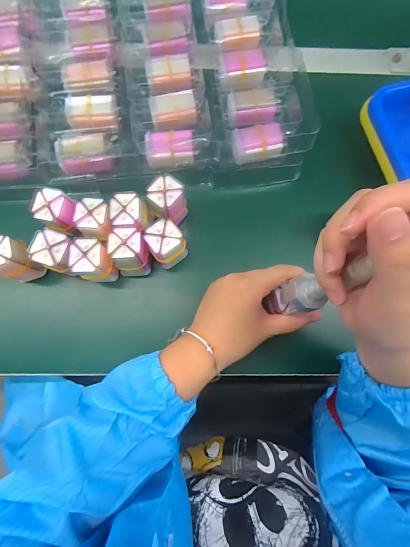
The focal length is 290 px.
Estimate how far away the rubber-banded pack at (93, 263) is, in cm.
30.7
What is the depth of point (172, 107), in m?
0.335
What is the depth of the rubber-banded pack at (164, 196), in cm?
31.8
